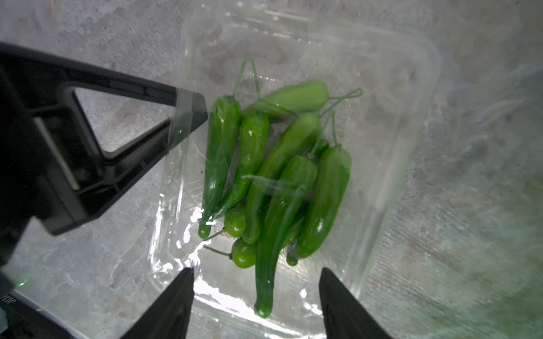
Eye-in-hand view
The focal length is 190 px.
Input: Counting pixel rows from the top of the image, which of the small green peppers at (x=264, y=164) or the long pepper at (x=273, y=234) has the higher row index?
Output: the long pepper
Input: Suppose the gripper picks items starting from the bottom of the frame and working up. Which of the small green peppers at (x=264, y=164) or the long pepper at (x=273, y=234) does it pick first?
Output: the long pepper
